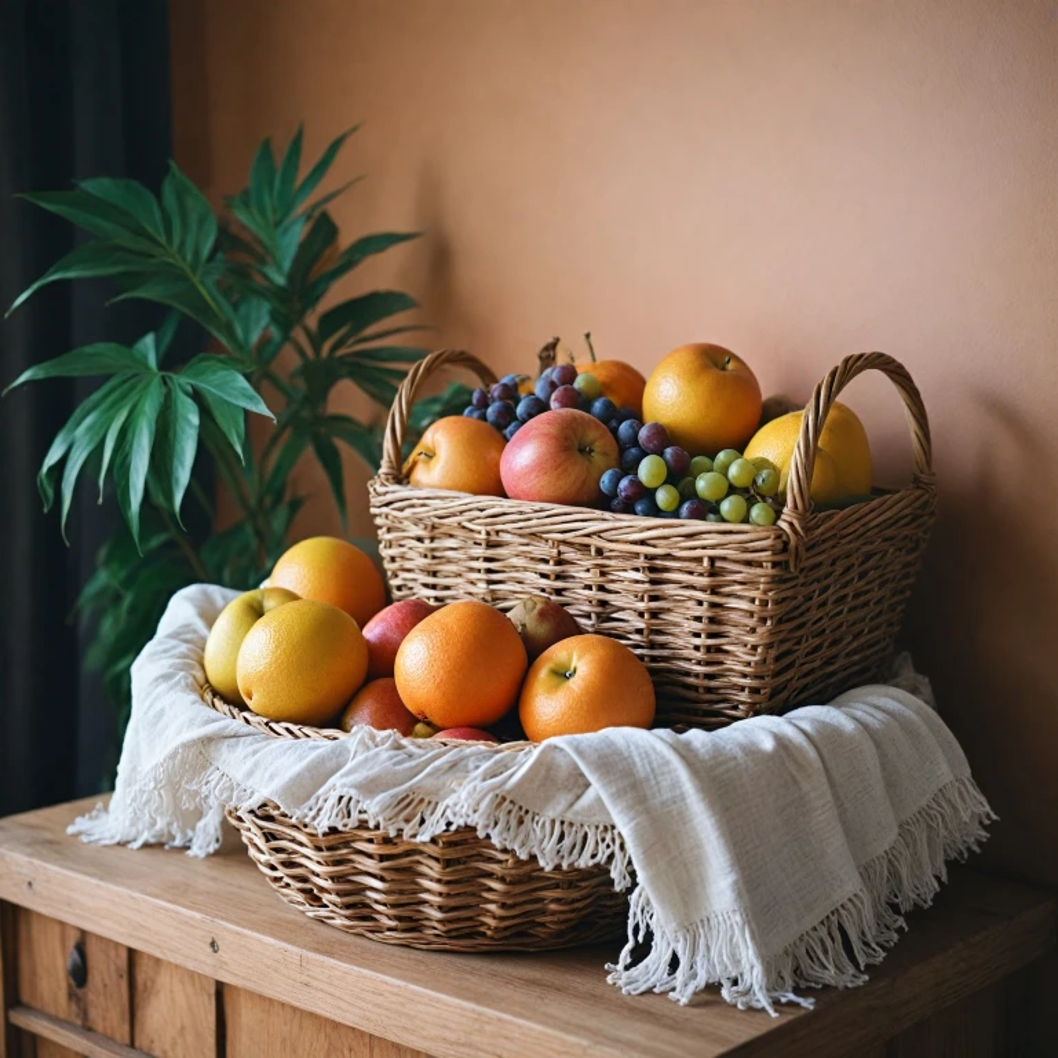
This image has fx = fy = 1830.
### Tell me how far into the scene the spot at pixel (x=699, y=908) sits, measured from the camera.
About 1027 millimetres

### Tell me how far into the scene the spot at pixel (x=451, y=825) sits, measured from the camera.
About 1057 millimetres

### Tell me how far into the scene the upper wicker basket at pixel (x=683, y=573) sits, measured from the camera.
About 1132 millimetres

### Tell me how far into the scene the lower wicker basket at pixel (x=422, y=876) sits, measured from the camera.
About 1090 millimetres

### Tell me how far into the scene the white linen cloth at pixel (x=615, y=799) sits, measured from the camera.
About 1025 millimetres

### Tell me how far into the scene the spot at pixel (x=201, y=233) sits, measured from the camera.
About 1517 millimetres

